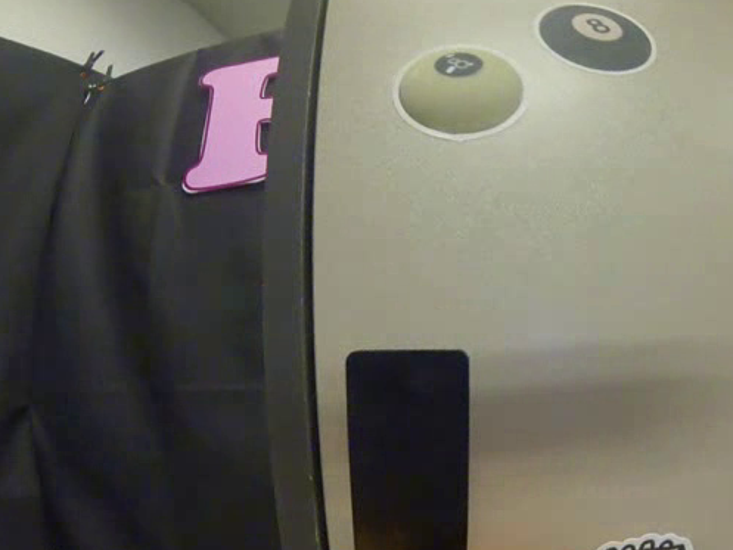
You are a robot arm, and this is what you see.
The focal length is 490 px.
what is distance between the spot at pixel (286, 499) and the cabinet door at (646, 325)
13.5cm
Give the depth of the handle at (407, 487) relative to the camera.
9.9cm
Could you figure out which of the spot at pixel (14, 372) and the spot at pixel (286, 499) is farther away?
The spot at pixel (14, 372)
